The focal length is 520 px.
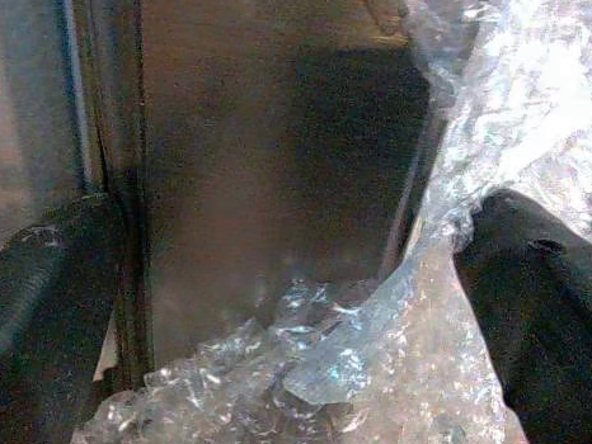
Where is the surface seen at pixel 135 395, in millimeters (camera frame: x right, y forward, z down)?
(-38, 122, 41)

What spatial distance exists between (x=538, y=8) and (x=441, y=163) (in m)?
0.03

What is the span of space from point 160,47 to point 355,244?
55mm

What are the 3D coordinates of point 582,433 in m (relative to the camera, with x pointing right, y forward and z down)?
(0.035, 0.068, 0.026)

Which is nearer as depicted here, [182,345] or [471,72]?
[471,72]

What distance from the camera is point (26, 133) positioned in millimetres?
87

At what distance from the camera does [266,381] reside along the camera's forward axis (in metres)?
0.12

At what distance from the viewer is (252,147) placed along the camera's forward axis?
9.2 cm

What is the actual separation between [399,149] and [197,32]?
4.1 centimetres

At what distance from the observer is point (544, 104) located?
9.7 cm

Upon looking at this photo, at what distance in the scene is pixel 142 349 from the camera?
12.0 centimetres

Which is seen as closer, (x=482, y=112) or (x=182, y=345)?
(x=482, y=112)

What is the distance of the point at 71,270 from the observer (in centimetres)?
7.1

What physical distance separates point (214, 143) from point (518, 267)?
53mm

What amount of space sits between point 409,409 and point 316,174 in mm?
64

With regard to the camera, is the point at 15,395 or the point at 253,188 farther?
the point at 253,188

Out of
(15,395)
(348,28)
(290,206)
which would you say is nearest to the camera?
(15,395)

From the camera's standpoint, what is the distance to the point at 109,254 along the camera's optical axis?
0.285ft

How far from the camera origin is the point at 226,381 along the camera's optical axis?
117 mm

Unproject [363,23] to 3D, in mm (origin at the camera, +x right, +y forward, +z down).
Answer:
(10, 79, -31)

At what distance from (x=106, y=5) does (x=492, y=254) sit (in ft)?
0.24

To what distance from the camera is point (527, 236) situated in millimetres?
82

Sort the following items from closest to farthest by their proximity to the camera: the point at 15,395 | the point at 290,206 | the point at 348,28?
the point at 15,395
the point at 348,28
the point at 290,206
